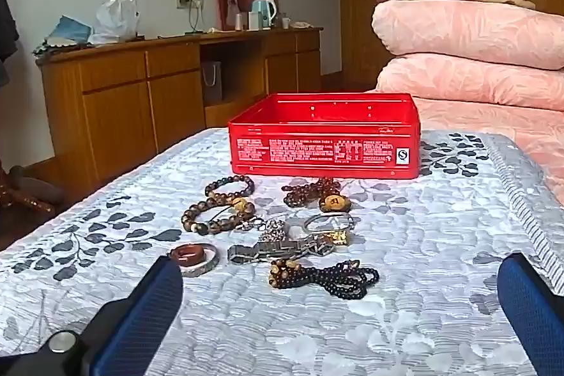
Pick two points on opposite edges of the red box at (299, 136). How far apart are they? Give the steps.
Actual size ≈ 24.2 cm
Edges: (228, 136), (419, 136)
Size in pixels = 419 - 228 = 191 px
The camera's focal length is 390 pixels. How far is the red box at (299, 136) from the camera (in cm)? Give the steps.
Depth = focal length × actual size / size in pixels = 390 × 24.2 / 191 = 49.4 cm
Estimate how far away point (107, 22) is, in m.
1.626
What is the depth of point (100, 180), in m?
1.593
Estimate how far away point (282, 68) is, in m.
2.853
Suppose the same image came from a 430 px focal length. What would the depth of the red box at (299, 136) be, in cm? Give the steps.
Depth = focal length × actual size / size in pixels = 430 × 24.2 / 191 = 54.5 cm
